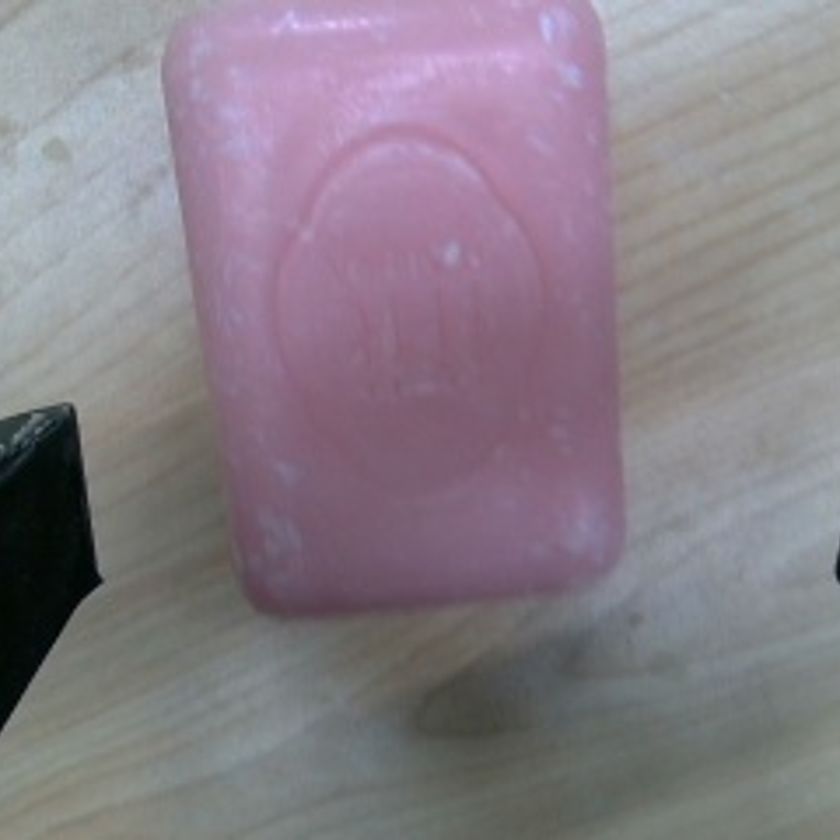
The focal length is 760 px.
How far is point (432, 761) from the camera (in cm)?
13.5
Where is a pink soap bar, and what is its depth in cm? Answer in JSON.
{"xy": [397, 306], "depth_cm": 8.9}
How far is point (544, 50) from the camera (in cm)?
8.4
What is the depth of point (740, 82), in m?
0.11
